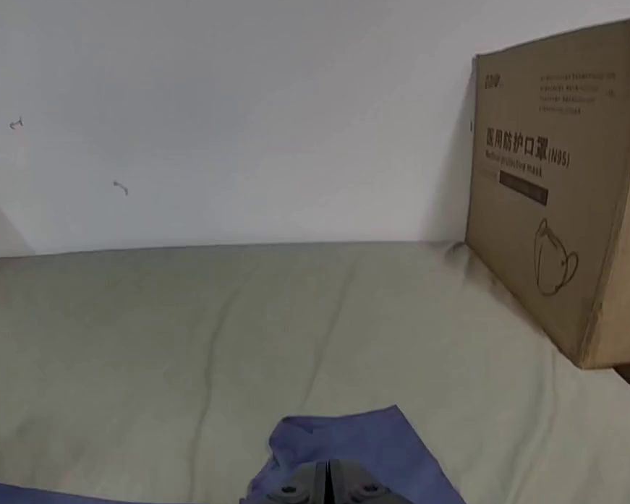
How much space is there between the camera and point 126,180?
3.308 feet

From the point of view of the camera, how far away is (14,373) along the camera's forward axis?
0.499 m

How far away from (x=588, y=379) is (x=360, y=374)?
323 millimetres

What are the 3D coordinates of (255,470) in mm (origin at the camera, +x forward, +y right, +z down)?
(361, -60, 211)

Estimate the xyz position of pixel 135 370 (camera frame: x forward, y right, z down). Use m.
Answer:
(0.520, -0.250, 0.159)

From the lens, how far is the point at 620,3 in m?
0.809

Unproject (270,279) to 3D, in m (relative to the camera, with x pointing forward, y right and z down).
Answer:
(0.816, -0.090, 0.054)

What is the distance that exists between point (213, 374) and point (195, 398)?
51 millimetres

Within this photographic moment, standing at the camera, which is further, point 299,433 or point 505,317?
point 505,317

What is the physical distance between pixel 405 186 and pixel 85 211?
863 millimetres

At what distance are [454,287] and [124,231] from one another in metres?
0.851

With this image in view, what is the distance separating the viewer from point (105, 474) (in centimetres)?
34.4

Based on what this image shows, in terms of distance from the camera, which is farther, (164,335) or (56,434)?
(164,335)

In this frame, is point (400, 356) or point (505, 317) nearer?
point (400, 356)

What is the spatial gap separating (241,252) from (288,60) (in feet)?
1.551

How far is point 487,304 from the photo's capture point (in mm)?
696

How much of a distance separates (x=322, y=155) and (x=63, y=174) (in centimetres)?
71.2

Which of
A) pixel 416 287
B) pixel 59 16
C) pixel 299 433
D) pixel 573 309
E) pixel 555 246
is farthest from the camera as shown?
pixel 59 16

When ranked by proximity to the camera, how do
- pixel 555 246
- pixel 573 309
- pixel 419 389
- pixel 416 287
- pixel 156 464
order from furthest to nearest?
pixel 416 287
pixel 555 246
pixel 573 309
pixel 419 389
pixel 156 464

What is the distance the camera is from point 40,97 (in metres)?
0.923

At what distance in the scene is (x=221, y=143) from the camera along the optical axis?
3.219ft

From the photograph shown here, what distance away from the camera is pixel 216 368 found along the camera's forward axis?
52.8 cm

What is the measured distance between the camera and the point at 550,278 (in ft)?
1.987
